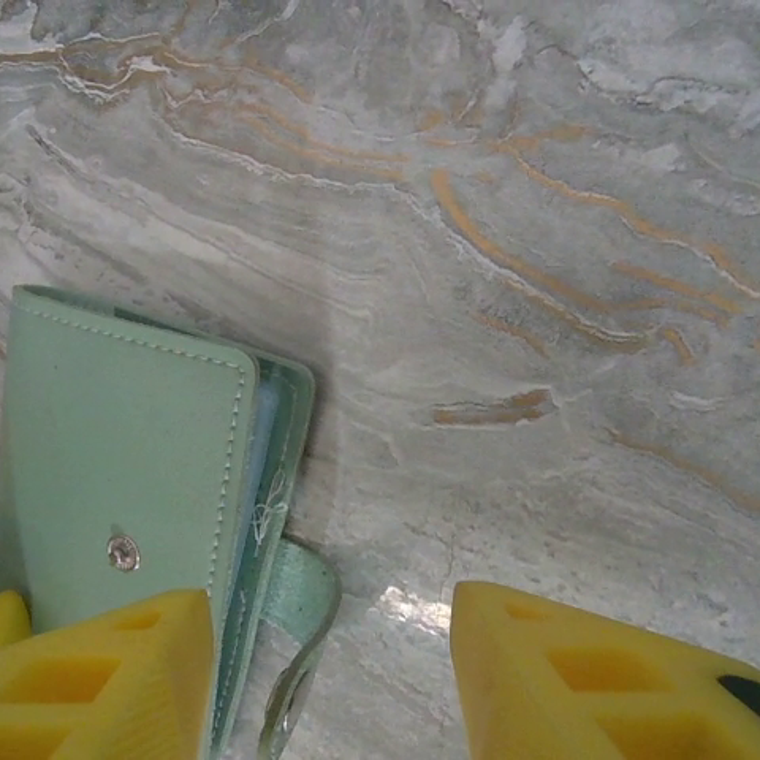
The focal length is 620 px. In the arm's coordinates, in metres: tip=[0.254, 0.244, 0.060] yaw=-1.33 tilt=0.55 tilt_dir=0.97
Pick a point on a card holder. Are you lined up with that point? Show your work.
Card holder: at (125, 477)
Spot straight below the gripper: (408, 533)
Gap right in the picture ≈ -0.056 m
Gap up in the picture ≈ 0.014 m
Picture right, in the arm's axes = (cos(yaw), sin(yaw)) = (cos(-1.33), sin(-1.33)) = (0.238, -0.971)
Picture up, in the arm's axes = (-sin(yaw), cos(yaw)) = (0.971, 0.238)
Move = gap right · picture right + gap up · picture up = -0.056 · (0.238, -0.971) + 0.014 · (0.971, 0.238) = (0.000, 0.058) m
Target = tip + move = (0.254, 0.244) + (0.000, 0.058) = (0.254, 0.302) m
Length of the move = √(0.000² + 0.058²) = 0.058 m
Lined up (within 0.02 m)? 0.058 ≥ 0.02, so no
